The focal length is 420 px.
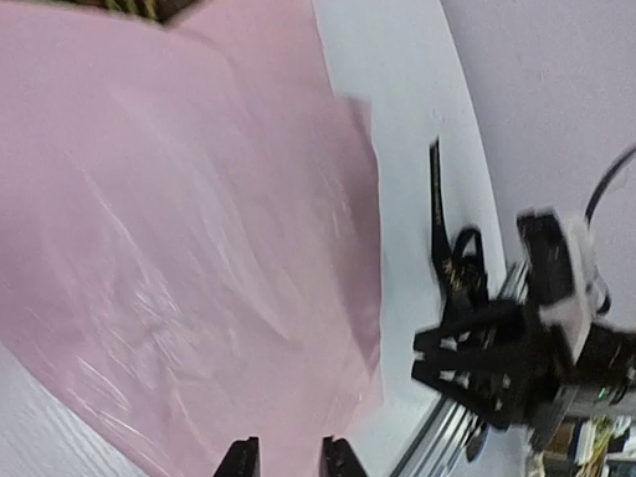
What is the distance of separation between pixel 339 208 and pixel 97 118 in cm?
16.8

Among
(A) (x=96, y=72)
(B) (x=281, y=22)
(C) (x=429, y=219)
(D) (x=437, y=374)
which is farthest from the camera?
(C) (x=429, y=219)

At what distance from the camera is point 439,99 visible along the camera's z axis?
0.489 meters

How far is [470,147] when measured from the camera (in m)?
0.556

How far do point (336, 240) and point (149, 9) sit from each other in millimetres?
178

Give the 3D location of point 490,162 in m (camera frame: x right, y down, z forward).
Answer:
(0.278, -0.122, 0.638)

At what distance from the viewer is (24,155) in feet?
0.410

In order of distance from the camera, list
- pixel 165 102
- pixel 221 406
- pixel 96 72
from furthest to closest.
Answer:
pixel 221 406 → pixel 165 102 → pixel 96 72

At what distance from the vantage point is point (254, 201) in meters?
0.216

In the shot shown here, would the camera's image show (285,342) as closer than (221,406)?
No

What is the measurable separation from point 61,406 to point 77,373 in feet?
0.085

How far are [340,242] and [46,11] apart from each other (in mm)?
217

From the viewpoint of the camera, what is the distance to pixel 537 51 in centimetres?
52.2

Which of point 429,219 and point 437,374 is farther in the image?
point 429,219

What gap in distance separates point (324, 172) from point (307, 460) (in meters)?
0.200

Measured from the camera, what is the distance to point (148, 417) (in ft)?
0.602

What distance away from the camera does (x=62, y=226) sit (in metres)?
0.138

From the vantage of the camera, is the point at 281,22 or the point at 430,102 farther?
the point at 430,102

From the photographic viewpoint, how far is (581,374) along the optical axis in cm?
23.5

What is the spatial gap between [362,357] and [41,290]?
0.240m

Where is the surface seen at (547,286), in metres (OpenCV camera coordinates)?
(0.135, 0.028, 0.223)

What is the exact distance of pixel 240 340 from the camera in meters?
0.213

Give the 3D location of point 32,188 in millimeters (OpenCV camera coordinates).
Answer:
(-103, -18, 129)
